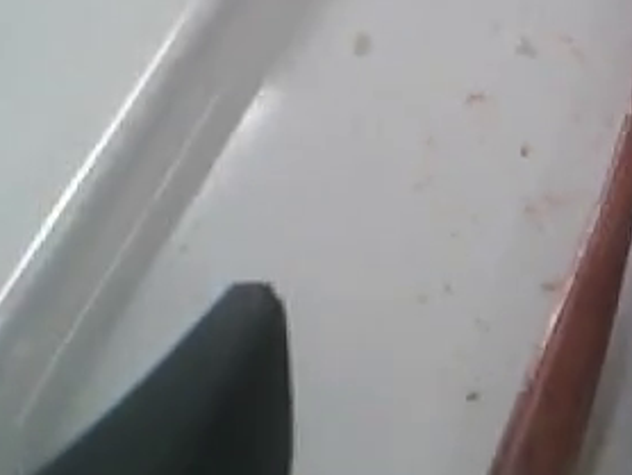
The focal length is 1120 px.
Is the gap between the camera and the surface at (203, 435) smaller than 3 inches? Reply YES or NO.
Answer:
NO
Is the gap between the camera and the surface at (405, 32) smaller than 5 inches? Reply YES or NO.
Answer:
NO
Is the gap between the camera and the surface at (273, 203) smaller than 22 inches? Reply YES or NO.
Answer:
YES
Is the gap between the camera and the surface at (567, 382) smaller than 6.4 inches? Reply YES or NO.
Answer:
NO
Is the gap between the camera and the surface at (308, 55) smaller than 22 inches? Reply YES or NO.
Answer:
YES
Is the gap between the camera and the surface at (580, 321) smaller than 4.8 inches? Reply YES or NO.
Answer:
NO
